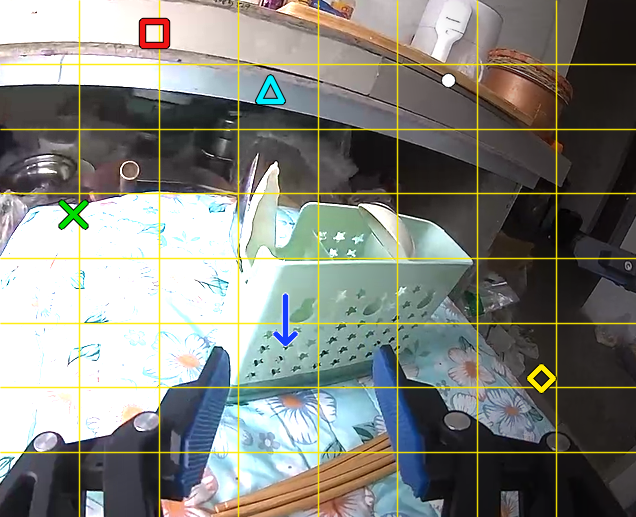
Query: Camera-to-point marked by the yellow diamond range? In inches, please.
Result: Around 50.8 inches
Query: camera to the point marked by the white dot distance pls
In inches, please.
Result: Around 17.2 inches
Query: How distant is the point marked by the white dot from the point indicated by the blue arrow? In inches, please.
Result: Around 16.8 inches
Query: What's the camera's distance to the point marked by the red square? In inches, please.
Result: Around 10.9 inches
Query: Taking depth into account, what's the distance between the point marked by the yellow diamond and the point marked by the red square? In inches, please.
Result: Around 67.6 inches
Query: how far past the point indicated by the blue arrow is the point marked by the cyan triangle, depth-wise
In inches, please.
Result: Around 6.5 inches
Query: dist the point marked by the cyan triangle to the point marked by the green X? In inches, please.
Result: Around 11.3 inches
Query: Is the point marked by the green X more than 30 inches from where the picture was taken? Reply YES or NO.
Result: NO
